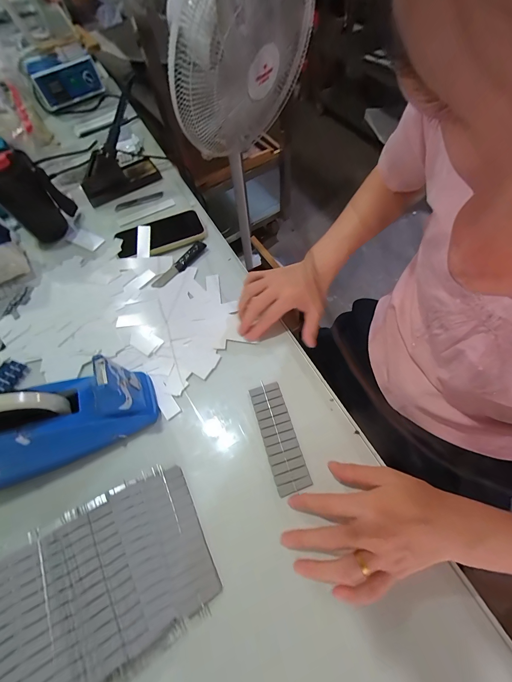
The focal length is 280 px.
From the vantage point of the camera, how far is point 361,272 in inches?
22.17

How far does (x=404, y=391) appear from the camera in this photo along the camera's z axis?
388 millimetres

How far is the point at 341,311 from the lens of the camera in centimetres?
59.3

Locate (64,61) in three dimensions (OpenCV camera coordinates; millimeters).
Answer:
(-529, -776, 786)

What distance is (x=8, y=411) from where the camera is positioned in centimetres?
26.9

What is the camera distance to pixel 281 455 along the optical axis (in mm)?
330

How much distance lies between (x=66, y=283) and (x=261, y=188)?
1.161m

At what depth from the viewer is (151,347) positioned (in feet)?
1.340

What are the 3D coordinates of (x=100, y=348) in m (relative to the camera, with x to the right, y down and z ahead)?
(-0.230, 0.011, 0.420)

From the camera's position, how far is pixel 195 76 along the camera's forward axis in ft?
1.782

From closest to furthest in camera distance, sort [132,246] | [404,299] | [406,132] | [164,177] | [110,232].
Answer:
1. [406,132]
2. [404,299]
3. [132,246]
4. [110,232]
5. [164,177]

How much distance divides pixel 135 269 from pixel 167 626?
0.464m

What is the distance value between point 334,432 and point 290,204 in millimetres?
1517

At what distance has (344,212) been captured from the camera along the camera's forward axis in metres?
0.431

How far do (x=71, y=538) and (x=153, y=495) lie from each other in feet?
0.268

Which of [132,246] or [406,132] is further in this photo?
[132,246]

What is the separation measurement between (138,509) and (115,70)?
1473 millimetres

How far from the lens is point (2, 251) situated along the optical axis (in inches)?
18.70

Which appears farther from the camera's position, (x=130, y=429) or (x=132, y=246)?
(x=132, y=246)

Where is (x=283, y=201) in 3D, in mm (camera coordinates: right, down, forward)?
(148, -757, 1544)

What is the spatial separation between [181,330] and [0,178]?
0.379m

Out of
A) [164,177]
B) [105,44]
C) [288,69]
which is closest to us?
[164,177]

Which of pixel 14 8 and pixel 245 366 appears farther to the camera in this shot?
pixel 14 8
